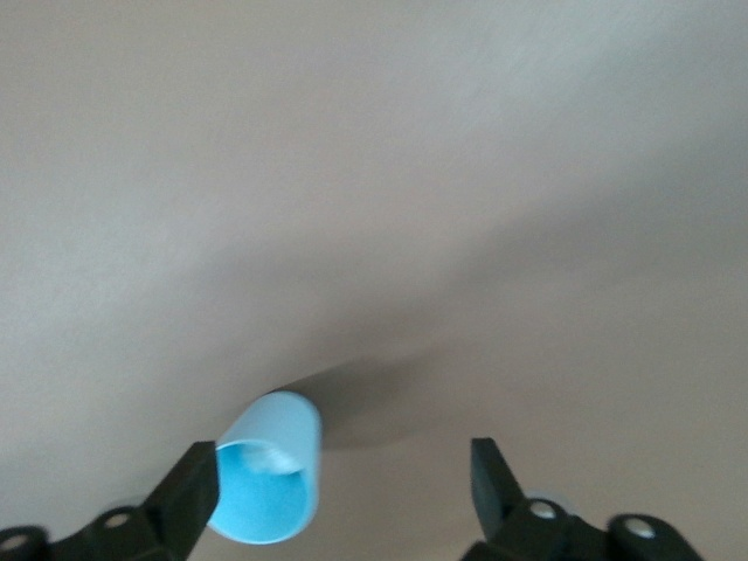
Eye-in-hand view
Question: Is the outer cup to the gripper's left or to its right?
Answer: left

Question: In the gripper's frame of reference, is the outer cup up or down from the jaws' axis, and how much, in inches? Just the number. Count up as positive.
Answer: -4.0

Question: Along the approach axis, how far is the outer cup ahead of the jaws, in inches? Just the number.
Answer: 4.4

